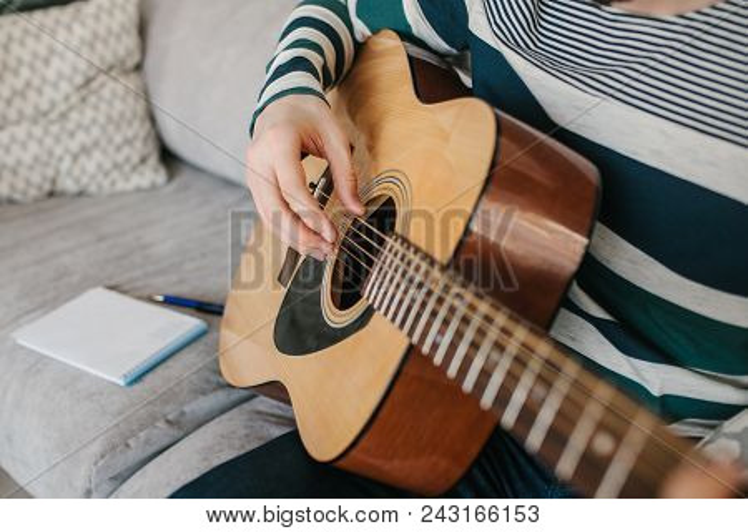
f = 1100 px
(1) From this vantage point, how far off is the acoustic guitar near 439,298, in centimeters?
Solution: 93.4
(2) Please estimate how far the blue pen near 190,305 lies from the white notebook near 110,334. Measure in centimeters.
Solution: 10.9
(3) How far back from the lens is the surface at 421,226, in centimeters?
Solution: 98.6
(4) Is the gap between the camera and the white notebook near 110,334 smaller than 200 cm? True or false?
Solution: True.
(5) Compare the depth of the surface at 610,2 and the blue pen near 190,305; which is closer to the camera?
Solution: surface at 610,2
